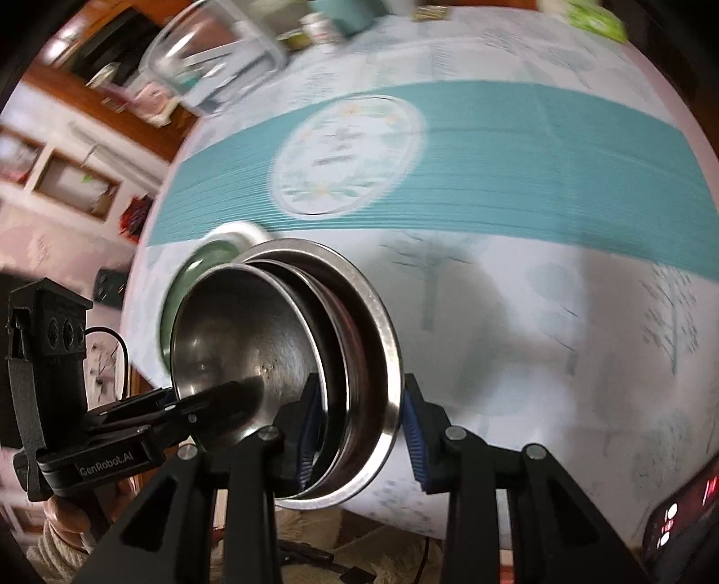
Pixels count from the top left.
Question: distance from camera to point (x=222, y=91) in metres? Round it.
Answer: 0.43 meters

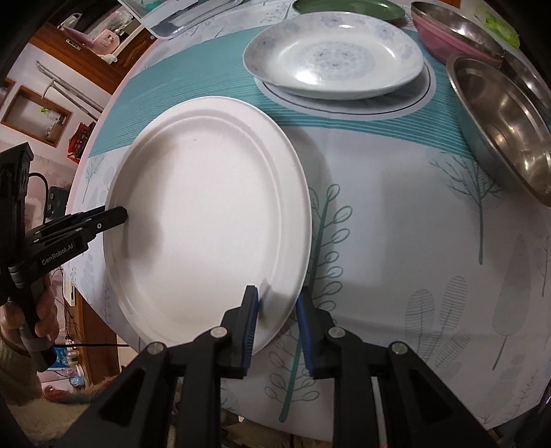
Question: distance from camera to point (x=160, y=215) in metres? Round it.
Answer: 0.17 meters

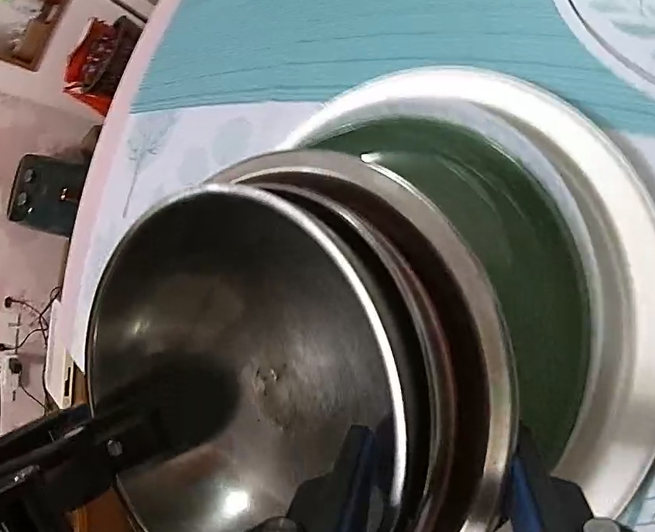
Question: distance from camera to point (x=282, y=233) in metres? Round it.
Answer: 0.13 meters

